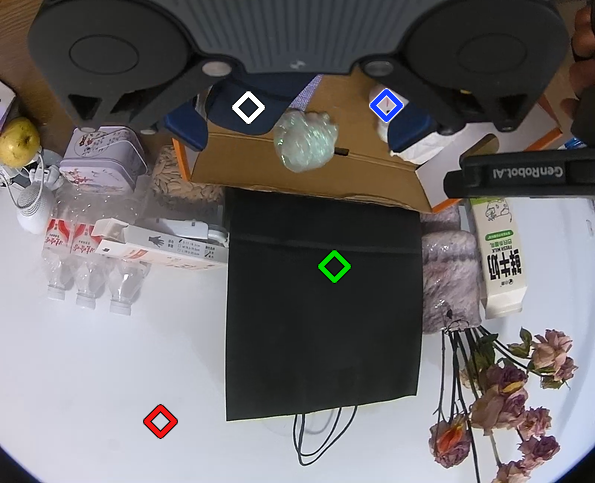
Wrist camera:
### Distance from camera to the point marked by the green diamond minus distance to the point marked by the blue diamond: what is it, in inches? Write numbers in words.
four inches

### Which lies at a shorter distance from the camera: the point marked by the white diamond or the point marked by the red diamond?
the point marked by the white diamond

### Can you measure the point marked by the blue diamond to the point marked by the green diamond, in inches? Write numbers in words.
seven inches

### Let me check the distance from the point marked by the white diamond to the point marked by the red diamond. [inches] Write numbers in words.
seventeen inches

